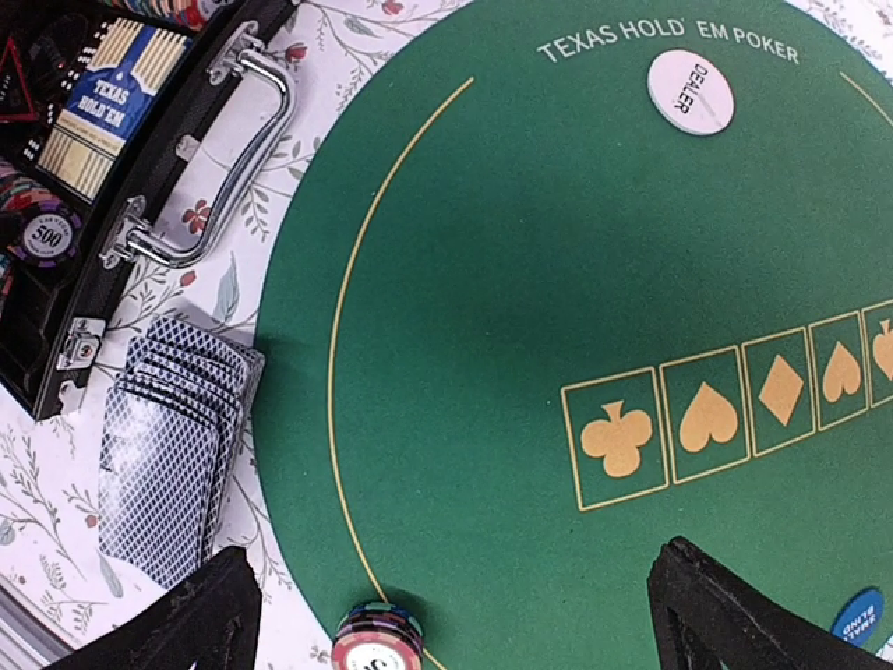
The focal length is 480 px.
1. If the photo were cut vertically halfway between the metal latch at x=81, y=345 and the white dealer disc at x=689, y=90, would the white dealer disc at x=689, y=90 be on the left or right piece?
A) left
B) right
B
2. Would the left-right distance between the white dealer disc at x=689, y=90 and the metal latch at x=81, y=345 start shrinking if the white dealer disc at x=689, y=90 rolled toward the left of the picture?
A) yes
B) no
A
